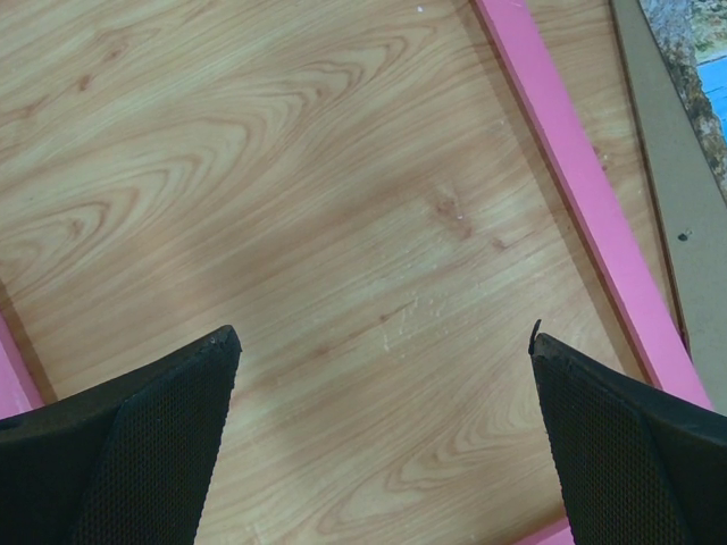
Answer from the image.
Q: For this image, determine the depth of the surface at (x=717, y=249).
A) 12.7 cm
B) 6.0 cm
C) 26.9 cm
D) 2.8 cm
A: C) 26.9 cm
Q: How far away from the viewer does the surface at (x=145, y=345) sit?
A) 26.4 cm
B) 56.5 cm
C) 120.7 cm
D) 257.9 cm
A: A) 26.4 cm
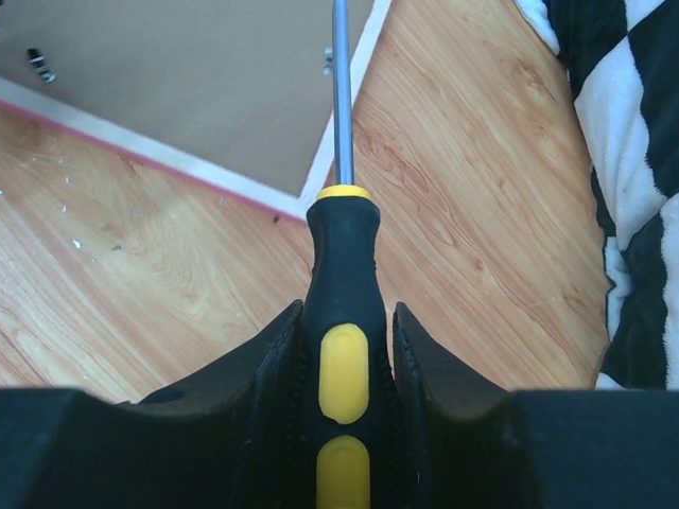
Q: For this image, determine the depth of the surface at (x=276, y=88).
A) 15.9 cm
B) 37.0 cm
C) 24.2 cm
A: B) 37.0 cm
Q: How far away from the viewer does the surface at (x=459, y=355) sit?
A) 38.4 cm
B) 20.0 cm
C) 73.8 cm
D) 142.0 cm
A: A) 38.4 cm
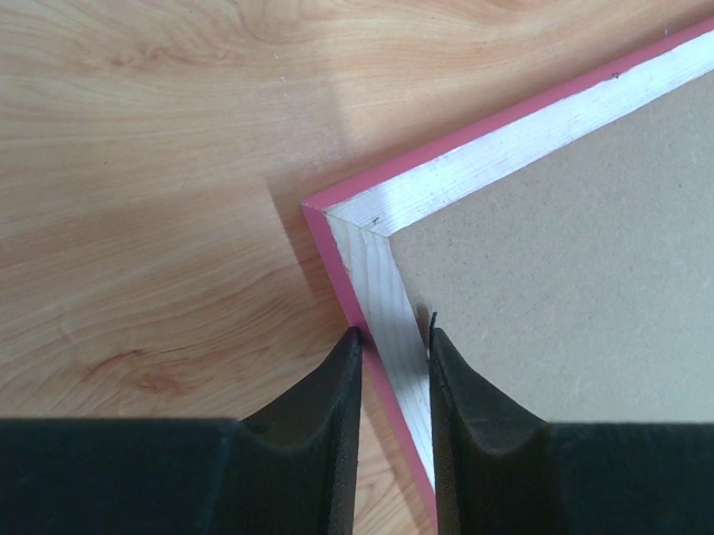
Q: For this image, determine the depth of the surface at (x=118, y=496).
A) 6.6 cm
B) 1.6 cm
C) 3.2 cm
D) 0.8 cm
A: C) 3.2 cm
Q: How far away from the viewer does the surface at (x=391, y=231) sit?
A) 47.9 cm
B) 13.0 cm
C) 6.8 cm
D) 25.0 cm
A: B) 13.0 cm
